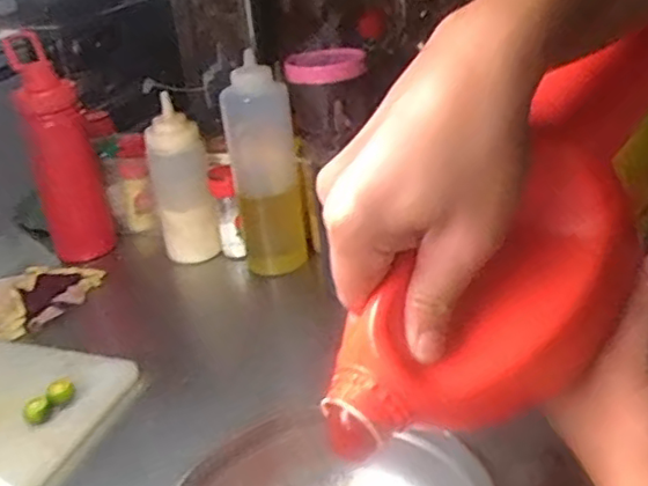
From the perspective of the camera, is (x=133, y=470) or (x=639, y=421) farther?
(x=133, y=470)

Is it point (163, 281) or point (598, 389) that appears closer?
point (598, 389)

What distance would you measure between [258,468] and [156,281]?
39.8cm

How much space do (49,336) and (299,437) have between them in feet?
1.32

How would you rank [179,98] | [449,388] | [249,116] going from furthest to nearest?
1. [179,98]
2. [249,116]
3. [449,388]

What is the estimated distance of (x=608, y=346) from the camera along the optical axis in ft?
1.19

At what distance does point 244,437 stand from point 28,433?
8.60 inches

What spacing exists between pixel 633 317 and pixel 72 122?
75.8cm

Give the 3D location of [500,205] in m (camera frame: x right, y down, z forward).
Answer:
(0.074, -0.016, 0.291)

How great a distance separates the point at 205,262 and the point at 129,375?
244 millimetres

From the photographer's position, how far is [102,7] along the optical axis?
0.70 meters

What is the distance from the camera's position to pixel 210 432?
1.793 feet

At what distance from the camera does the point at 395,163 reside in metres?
0.28

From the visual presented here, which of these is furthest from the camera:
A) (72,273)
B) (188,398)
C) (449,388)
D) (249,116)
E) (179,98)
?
(179,98)

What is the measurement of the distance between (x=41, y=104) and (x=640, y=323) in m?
0.73

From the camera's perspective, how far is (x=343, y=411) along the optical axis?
12.68 inches

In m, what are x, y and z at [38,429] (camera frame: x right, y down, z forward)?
(-0.230, 0.151, 0.567)

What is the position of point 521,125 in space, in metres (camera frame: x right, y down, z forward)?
(0.082, -0.049, 0.287)

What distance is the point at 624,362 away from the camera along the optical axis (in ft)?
1.16

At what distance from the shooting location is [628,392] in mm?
348

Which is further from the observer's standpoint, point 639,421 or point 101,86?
point 101,86

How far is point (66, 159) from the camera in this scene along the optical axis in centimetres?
94.5

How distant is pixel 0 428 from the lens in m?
0.57
